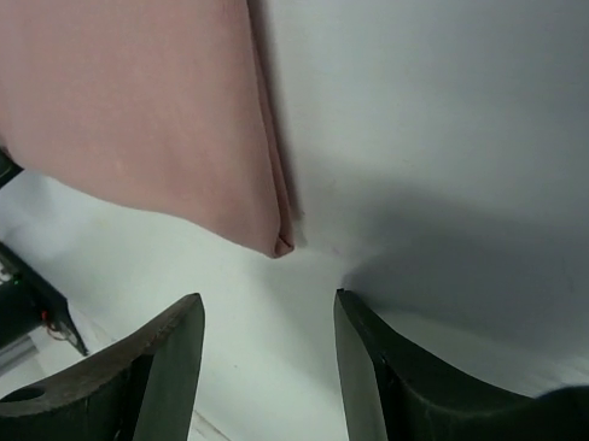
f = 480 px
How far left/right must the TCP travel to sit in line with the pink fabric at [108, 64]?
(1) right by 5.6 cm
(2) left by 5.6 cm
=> (2) left by 5.6 cm
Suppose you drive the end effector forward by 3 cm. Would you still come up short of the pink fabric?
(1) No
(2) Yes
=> (2) Yes
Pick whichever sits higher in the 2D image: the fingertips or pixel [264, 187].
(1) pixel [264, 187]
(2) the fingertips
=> (1) pixel [264, 187]
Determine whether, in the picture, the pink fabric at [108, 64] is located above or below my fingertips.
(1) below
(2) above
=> (2) above
